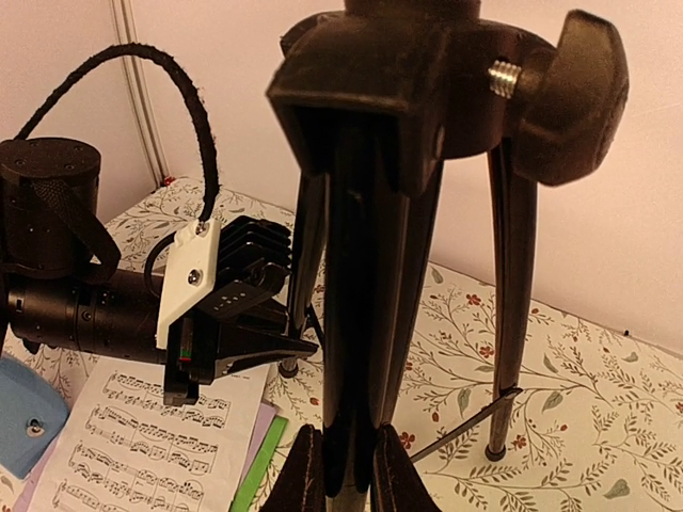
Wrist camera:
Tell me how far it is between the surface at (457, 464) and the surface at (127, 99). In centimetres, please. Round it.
Roughly 80 cm.
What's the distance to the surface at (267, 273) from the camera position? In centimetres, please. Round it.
Roughly 14 cm.
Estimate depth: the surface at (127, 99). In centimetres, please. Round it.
Roughly 60 cm.
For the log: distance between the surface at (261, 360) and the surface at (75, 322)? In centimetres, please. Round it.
Roughly 12 cm.
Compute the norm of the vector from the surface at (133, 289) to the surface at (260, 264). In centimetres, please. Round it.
Roughly 10 cm.
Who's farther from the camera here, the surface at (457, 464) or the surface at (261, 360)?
The surface at (457, 464).
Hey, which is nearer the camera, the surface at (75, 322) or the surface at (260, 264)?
The surface at (260, 264).
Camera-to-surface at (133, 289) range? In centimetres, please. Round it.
Roughly 19 cm.
